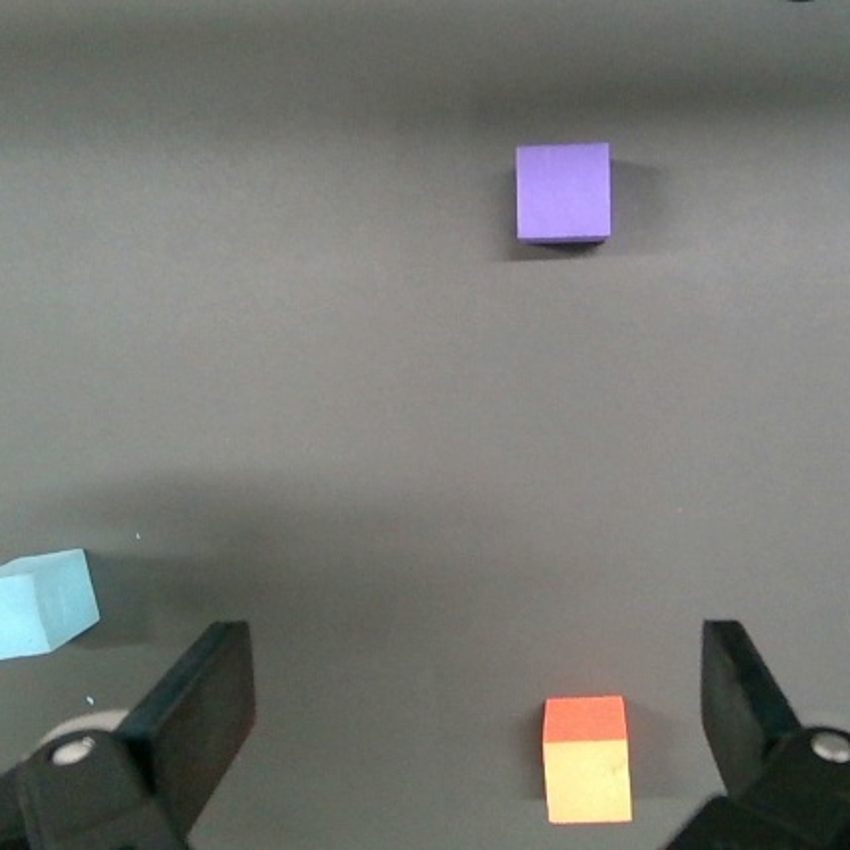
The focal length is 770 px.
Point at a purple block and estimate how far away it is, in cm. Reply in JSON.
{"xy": [561, 181], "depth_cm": 50.5}
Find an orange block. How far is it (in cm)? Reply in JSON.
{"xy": [583, 730], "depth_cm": 55.8}
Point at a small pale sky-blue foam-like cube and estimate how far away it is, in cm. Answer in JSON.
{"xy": [34, 603], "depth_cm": 56.7}
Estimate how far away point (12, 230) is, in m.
0.599
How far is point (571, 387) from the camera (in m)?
0.576
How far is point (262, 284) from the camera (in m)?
0.587
